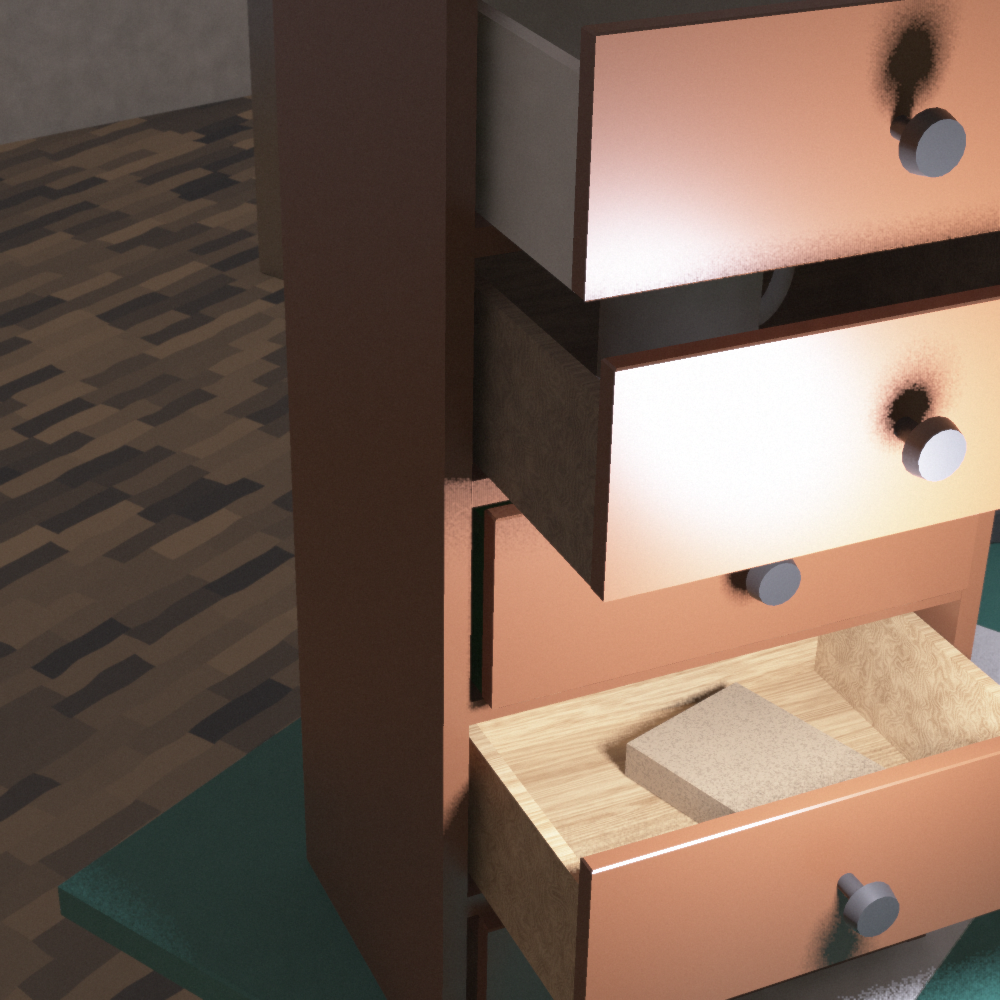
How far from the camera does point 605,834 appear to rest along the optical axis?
1061mm

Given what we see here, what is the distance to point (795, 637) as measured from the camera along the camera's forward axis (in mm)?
1034

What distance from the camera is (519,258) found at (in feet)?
3.208

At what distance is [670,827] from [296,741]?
0.381 meters

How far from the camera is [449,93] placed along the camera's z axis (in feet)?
2.631

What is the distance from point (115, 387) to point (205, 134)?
1374mm

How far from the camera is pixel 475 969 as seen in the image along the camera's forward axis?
41.60 inches

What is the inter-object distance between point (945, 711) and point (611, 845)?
200mm

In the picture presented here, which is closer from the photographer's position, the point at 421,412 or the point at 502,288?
the point at 421,412

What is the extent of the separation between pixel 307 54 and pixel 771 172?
27.9 cm

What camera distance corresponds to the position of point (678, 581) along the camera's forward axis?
2.684 ft

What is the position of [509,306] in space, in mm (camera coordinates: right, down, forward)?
(4, -84, 854)

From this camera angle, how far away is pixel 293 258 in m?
1.034

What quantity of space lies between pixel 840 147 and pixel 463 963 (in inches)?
19.26

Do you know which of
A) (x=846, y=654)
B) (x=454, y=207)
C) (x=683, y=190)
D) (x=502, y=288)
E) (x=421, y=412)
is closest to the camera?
(x=683, y=190)

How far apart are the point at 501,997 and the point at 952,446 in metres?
0.417

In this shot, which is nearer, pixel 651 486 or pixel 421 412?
pixel 651 486

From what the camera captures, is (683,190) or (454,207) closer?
(683,190)

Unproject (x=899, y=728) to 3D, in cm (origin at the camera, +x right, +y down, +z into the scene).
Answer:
(23.0, 13.1, 112.5)

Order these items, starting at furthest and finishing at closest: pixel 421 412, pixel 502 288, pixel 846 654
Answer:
pixel 846 654, pixel 502 288, pixel 421 412

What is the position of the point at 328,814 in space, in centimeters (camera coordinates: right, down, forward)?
(-10.4, 19.0, 118.5)

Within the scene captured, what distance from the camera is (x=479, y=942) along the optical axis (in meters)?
1.036

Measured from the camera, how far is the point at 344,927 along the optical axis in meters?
1.203
